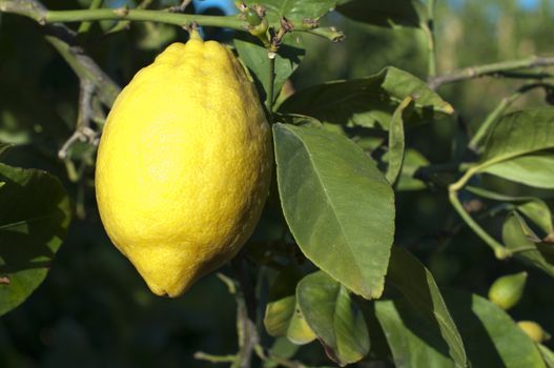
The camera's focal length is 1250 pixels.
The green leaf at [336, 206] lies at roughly 47.0 centimetres from the camera.
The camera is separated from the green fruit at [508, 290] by 61.4 centimetres.
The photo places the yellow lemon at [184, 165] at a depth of 45.8 centimetres.
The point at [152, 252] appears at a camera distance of 46.6 centimetres.
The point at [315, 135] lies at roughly 49.1 centimetres from the camera.
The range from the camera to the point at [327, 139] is 49.2 centimetres.
